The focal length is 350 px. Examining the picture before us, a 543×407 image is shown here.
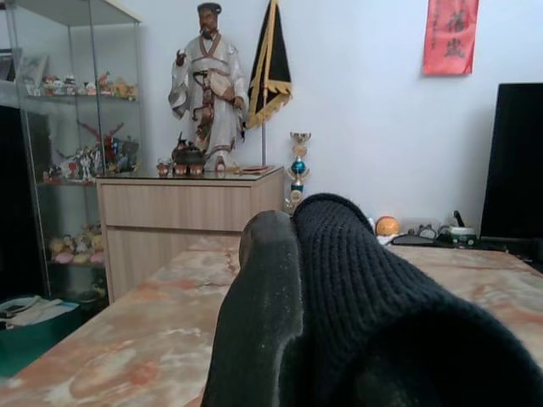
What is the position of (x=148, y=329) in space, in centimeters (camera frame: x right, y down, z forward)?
(-18.0, 18.4, 49.4)

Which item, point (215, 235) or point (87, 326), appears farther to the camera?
point (215, 235)

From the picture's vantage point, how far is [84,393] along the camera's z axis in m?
0.363

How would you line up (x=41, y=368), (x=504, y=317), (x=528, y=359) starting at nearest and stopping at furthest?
(x=528, y=359) → (x=41, y=368) → (x=504, y=317)

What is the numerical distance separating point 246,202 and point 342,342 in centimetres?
98.9

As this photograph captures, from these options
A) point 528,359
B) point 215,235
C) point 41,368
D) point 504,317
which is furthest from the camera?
point 215,235

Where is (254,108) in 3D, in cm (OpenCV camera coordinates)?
(-8.3, -40.1, 145.7)

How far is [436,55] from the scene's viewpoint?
1349 millimetres

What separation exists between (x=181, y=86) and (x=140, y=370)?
43.90 inches

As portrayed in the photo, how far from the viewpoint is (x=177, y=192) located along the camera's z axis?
3.589 ft

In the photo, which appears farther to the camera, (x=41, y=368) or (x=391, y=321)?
(x=41, y=368)

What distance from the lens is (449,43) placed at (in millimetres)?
1332

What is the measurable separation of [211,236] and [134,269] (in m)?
0.326

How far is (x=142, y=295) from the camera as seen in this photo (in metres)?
0.605

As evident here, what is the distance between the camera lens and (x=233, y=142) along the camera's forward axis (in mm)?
1388

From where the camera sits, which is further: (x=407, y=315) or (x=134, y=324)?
(x=134, y=324)

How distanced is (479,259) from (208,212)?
2.511ft

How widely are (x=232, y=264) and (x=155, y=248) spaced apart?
0.483 meters

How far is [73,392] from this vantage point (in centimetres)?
36.4

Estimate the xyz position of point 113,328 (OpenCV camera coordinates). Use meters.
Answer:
(-0.232, 0.183, 0.493)

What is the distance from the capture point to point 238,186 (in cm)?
104.6

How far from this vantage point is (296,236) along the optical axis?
7.8cm

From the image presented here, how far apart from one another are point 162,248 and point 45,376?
2.520ft
